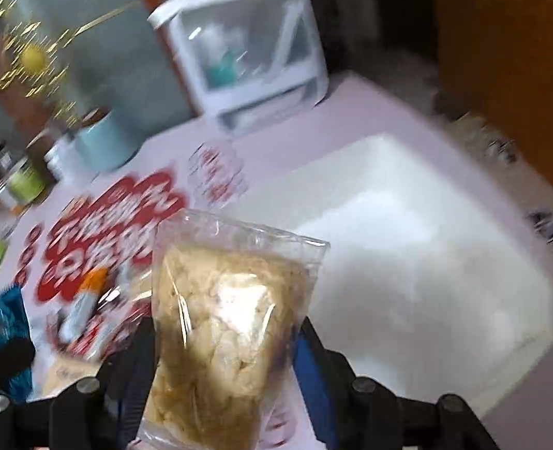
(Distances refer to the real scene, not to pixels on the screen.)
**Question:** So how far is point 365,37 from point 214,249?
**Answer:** Best guess: 339.3 cm.

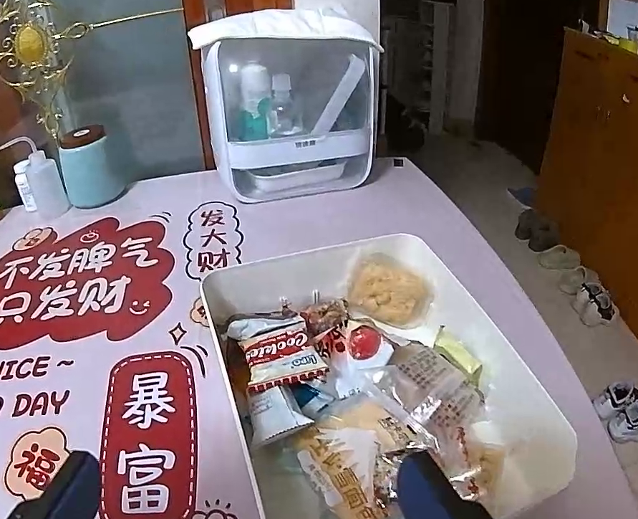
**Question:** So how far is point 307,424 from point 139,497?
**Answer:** Best guess: 16.4 cm.

